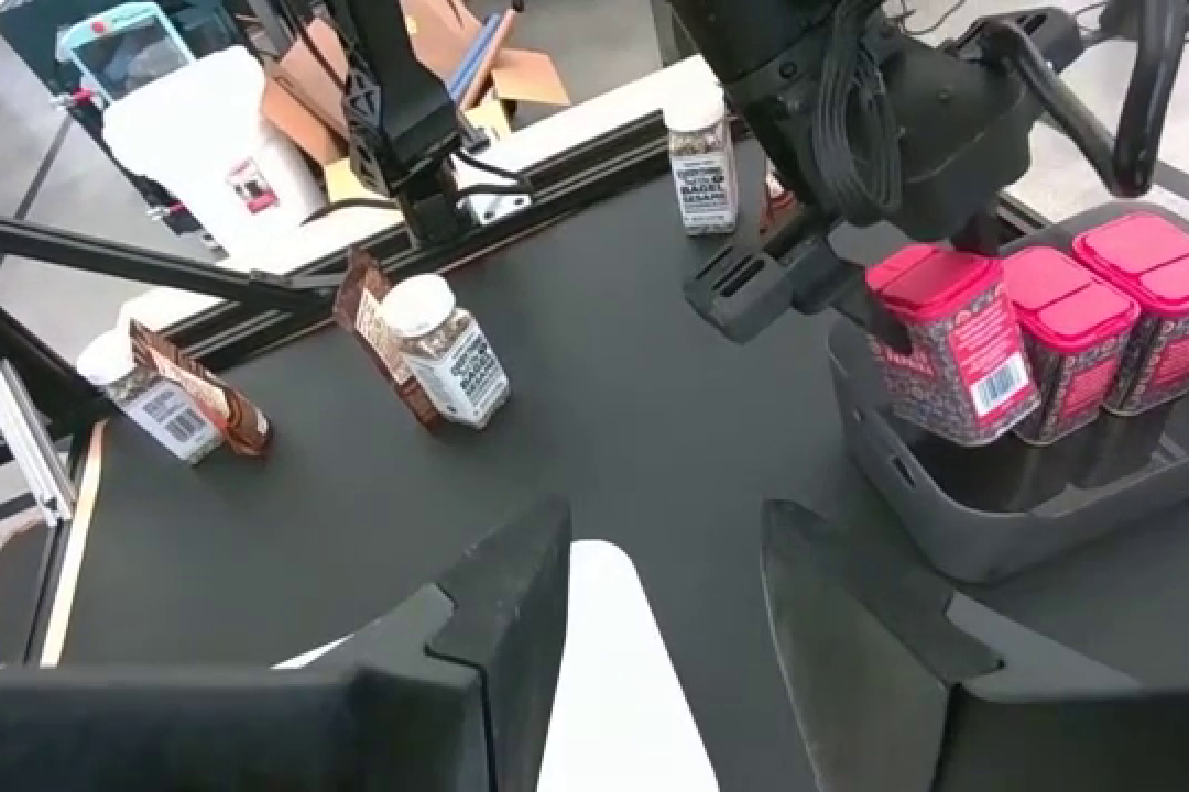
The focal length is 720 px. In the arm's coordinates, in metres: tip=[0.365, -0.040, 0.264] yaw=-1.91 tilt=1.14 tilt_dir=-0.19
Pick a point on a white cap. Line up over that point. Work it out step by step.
White cap: pixel (417, 306)
Where the gripper would land: below the image
Gap right in the image ≈ -0.180 m
Gap up in the image ≈ 0.284 m
Image right, in the arm's axes = (cos(yaw), sin(yaw)) = (cos(-1.91), sin(-1.91)) = (-0.333, -0.943)
Image up, in the arm's axes = (-sin(yaw), cos(yaw)) = (0.943, -0.333)
Move = gap right × image right + gap up × image up = -0.180 × (-0.333, -0.943) + 0.284 × (0.943, -0.333) = (0.328, 0.075) m
New position = tip + move = (0.365, -0.040) + (0.328, 0.075) = (0.693, 0.035) m
Distance to move = √(0.328² + 0.075²) = 0.336 m
Lined up to begin with (within 0.02 m)? 0.336 ≥ 0.02, so no
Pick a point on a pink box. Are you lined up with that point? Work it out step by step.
Pink box: pixel (1176, 276)
Where the gripper would land: below the image
Gap right in the image ≈ 0.216 m
Gap up in the image ≈ 0.212 m
Image right, in the arm's axes = (cos(yaw), sin(yaw)) = (cos(-1.91), sin(-1.91)) = (-0.333, -0.943)
Image up, in the arm's axes = (-sin(yaw), cos(yaw)) = (0.943, -0.333)
Move = gap right × image right + gap up × image up = 0.216 × (-0.333, -0.943) + 0.212 × (0.943, -0.333) = (0.128, -0.274) m
New position = tip + move = (0.365, -0.040) + (0.128, -0.274) = (0.493, -0.314) m
Distance to move = √(0.128² + (-0.274)²) = 0.302 m
Lined up (within 0.02 m)? 0.302 ≥ 0.02, so no
